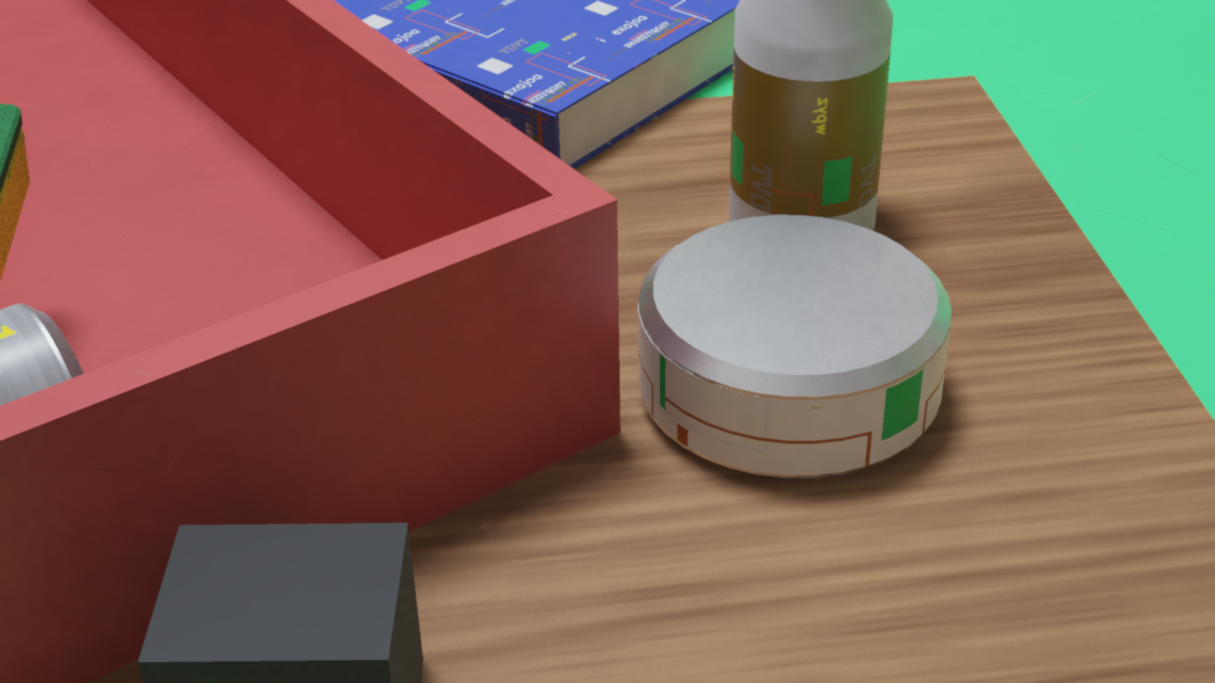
Input: Say the depth of the can located at (793, 346).
Output: 17.3 inches
Input: From the block located at (286, 606), how far is the can located at (793, 346)?
Output: 6.0 inches
Input: Which of point (857, 45) and the block located at (286, 606) is at the front, depth-wise?
Output: The block located at (286, 606)
Input: Given point (36, 95) and point (273, 623), return the one closer to the camera.
Output: Point (273, 623)
Input: Please identify which of point (153, 403) and point (1051, 337) is nearest the camera.
Output: Point (153, 403)
Input: How far back from the lens is point (875, 47)?
Output: 19.7 inches
Input: What's the length of the vector from point (273, 623) to point (532, 256)?
Output: 4.5 inches
